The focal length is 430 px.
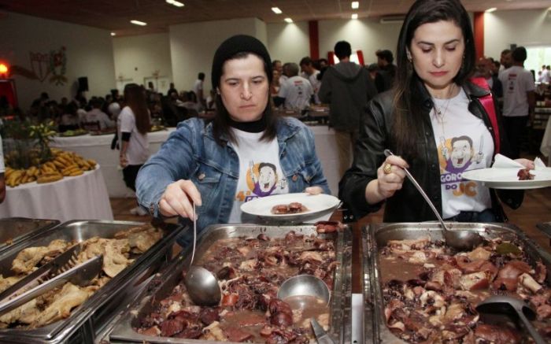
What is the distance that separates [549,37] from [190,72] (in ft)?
40.5

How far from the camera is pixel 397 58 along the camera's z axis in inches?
67.9

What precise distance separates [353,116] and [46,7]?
335 inches

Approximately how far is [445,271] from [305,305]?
1.35 ft

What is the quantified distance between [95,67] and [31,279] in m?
14.1

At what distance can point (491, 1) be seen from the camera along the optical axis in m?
12.8

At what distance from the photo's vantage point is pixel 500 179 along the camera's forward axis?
4.53 ft

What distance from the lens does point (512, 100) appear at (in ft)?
22.4

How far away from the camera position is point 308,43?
1546 cm

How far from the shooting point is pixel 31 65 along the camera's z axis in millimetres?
11281

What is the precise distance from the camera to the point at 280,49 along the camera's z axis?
50.5ft

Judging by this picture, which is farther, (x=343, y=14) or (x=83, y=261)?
(x=343, y=14)

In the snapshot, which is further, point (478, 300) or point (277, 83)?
point (277, 83)

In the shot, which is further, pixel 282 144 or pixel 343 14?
pixel 343 14

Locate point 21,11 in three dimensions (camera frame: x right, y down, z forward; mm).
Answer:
(-6215, -3932, 10617)

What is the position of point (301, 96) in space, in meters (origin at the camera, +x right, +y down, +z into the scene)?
(0.44, -1.29, 7.43)

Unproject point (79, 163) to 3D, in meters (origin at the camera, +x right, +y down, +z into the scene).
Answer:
(-1.73, -0.08, 3.83)

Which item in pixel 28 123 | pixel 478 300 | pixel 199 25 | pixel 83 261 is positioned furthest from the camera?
pixel 199 25

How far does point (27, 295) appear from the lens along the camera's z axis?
41.3 inches

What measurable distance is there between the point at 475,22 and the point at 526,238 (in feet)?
52.2

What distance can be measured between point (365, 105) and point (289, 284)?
0.94 m

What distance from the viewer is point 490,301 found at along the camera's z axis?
1004mm

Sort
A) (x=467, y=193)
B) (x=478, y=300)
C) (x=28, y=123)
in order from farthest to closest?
(x=28, y=123) → (x=467, y=193) → (x=478, y=300)
